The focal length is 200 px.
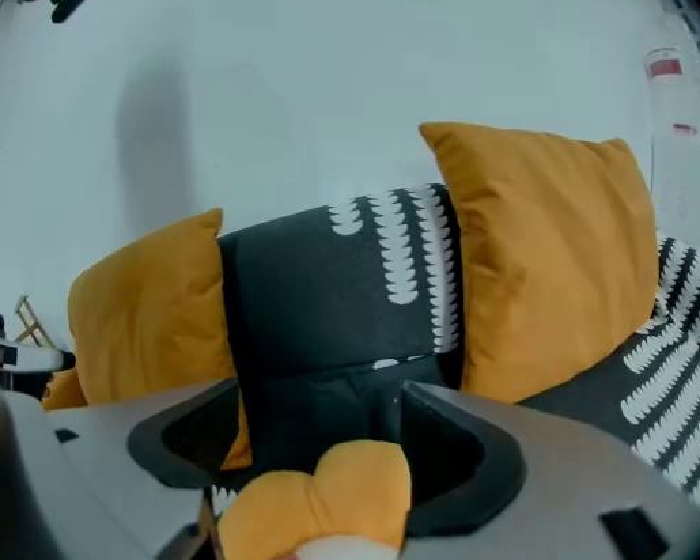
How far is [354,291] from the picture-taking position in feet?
1.054

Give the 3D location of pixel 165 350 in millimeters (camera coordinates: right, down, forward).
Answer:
(-229, 88, 189)

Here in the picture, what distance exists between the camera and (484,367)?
0.734ft

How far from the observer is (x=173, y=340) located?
193 millimetres

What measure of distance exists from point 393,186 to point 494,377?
318 mm

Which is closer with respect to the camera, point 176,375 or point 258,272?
point 176,375

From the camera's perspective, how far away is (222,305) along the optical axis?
247mm

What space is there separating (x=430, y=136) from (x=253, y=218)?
0.304 m

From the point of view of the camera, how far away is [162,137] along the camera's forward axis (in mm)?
249

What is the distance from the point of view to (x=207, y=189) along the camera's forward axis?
307 mm

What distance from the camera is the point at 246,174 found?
0.307 metres

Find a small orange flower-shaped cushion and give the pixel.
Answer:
[318, 522]

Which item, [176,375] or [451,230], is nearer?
[176,375]

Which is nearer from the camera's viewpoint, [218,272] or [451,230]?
[218,272]

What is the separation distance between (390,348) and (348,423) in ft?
0.458

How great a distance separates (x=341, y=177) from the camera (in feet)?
1.073

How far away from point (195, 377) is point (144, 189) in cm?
39.8

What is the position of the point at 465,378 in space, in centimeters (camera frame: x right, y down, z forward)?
(16.0, 13.1, 25.0)
